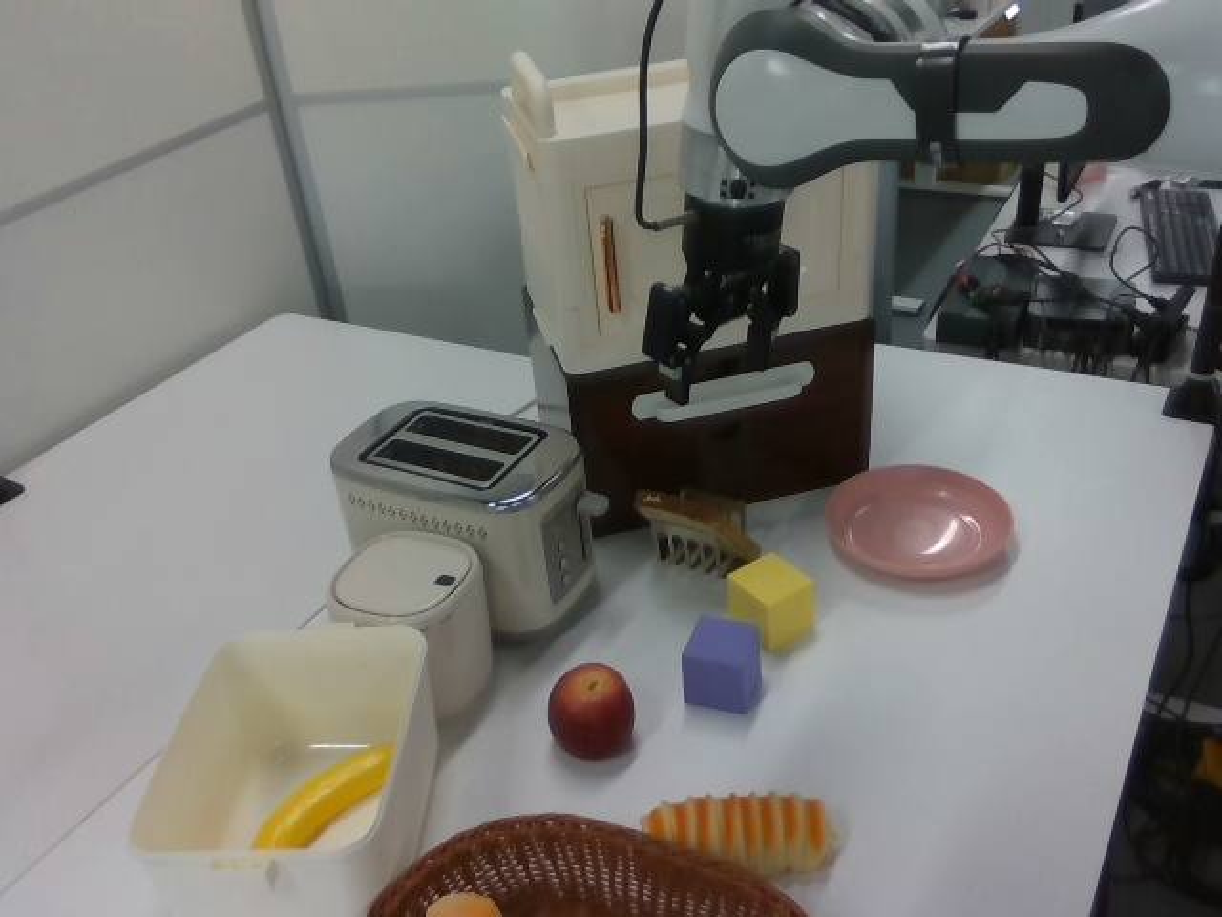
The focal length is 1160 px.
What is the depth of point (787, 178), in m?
0.706
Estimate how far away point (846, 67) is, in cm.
65.3
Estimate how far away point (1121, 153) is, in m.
0.611
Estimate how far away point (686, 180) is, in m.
0.848
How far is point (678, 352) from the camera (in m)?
0.902
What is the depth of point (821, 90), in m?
0.661
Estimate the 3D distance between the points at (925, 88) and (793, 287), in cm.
32.5
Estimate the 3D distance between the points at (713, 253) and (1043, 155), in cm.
28.7
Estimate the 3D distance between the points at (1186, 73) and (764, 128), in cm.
22.2
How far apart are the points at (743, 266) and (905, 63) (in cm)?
24.9
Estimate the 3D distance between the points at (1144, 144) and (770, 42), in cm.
21.1
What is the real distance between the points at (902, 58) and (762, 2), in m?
0.155
